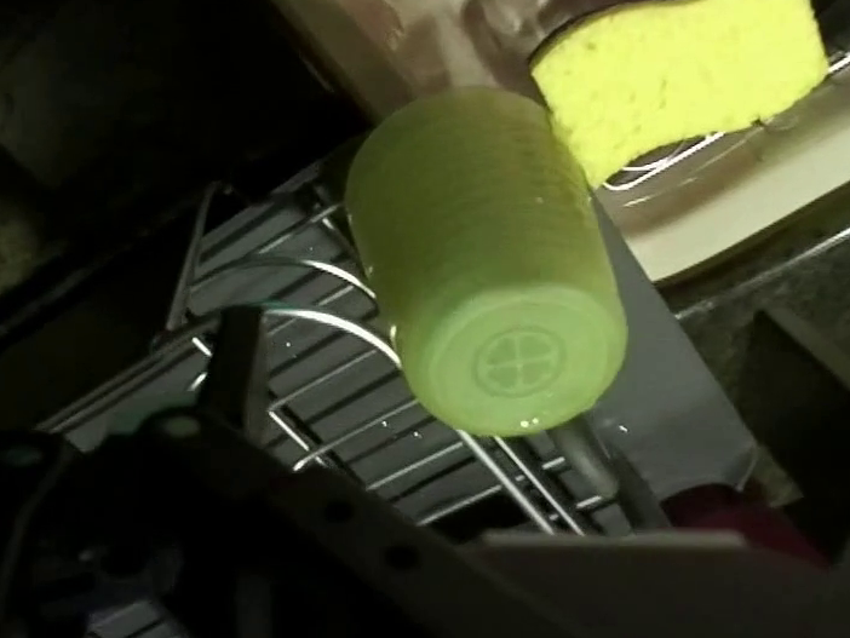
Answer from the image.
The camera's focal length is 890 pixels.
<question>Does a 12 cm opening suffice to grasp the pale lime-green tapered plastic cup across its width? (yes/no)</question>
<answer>yes</answer>
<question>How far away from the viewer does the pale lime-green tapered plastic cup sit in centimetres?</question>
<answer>approximately 21.6 cm</answer>
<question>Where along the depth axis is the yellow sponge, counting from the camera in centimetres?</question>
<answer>approximately 38.9 cm</answer>
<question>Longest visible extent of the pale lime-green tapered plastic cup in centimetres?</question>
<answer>approximately 9.5 cm</answer>
